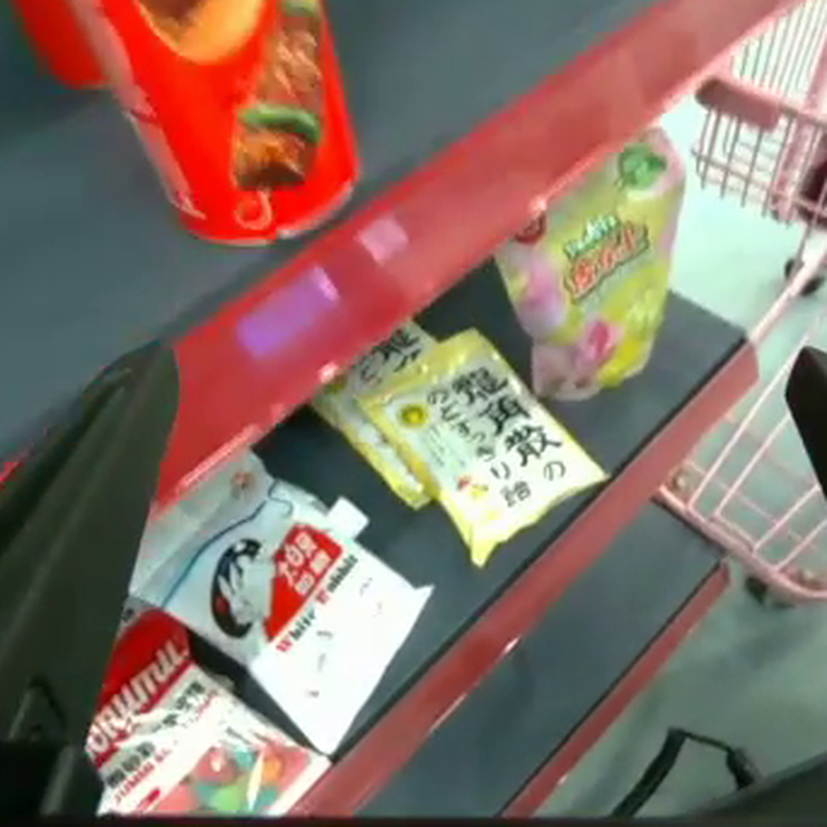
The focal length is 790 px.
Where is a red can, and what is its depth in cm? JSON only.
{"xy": [206, 27], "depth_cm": 19.6}
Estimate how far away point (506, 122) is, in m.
0.273
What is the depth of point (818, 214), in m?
0.634
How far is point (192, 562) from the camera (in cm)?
58.9
